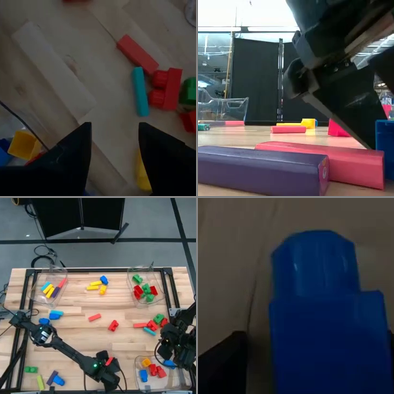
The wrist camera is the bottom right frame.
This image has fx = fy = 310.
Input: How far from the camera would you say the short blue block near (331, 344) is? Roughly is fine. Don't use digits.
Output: eight centimetres
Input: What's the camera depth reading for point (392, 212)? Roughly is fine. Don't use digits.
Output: twelve centimetres
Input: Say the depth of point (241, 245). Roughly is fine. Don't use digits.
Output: twelve centimetres
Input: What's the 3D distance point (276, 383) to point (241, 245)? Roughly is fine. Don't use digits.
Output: six centimetres
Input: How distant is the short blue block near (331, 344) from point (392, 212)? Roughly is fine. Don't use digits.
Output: seven centimetres
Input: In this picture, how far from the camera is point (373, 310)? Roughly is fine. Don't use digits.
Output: eight centimetres
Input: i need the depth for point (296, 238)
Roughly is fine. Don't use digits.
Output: nine centimetres
